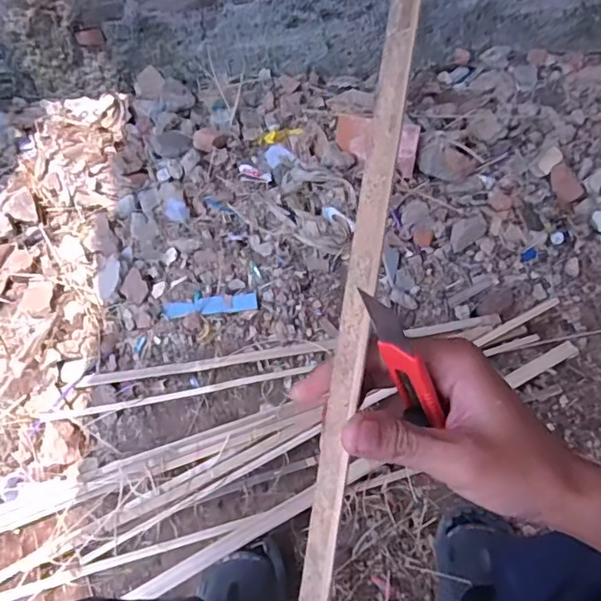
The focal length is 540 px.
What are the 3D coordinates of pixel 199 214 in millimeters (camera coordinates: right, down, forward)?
(-225, -192, 1212)

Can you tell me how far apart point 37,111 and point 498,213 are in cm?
124.9

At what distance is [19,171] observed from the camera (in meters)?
1.332

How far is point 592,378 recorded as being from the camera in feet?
3.375

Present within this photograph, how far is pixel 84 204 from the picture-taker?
127.6 cm

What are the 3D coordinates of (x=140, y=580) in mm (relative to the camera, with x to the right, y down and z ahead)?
(-253, 442, 854)

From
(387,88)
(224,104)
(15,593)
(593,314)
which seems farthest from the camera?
(224,104)

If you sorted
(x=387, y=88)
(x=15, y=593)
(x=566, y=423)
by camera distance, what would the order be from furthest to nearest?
1. (x=566, y=423)
2. (x=15, y=593)
3. (x=387, y=88)

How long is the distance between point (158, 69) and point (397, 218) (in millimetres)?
793

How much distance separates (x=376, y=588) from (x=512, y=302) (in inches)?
24.12

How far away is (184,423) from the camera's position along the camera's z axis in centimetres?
99.6

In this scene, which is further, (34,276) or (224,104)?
(224,104)

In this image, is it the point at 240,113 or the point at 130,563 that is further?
the point at 240,113

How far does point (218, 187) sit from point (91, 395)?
54.5 cm

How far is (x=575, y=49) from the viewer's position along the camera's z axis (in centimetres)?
154.2

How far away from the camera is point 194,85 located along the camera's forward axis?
150.4cm

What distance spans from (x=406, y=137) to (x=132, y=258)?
667mm

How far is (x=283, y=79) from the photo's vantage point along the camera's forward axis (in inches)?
60.35

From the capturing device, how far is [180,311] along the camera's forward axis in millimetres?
1118

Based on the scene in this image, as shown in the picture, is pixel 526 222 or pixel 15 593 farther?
pixel 526 222

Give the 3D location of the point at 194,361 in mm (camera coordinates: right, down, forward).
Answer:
(-204, 118, 1046)

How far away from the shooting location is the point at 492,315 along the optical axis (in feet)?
3.577

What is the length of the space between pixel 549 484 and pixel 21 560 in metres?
0.875
